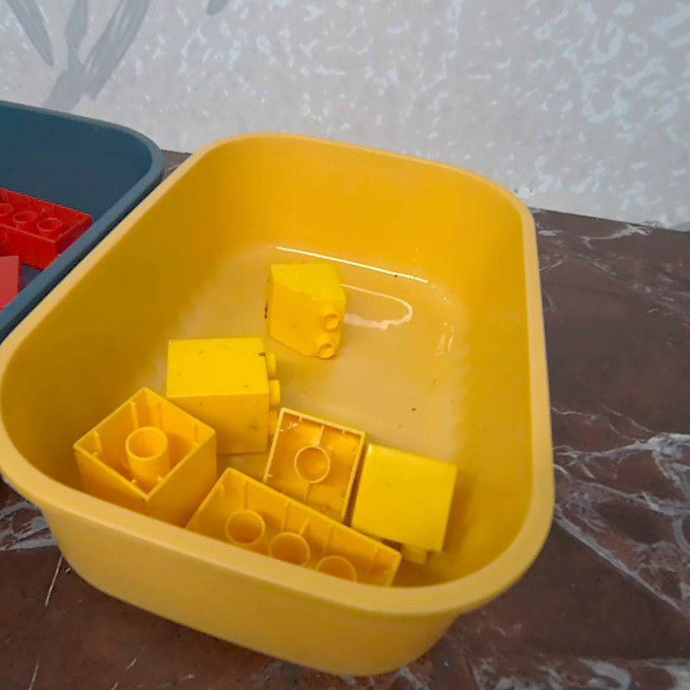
[request] To photograph it on a seamless paper sweep, which of the small yellow lego near (304, 288) or the yellow tub near (435, 377) would need the longer sheet?
[reply] the yellow tub
[request] To slide the small yellow lego near (304, 288) horizontally in the image until it touches the yellow brick near (144, 456), which way does the small yellow lego near (304, 288) move, left or right?
[reply] left
[request] If a cloth were dragged sideways across the view toward the left, which would be the final one it met, the yellow brick near (144, 456) or the small yellow lego near (304, 288)?
[reply] the yellow brick
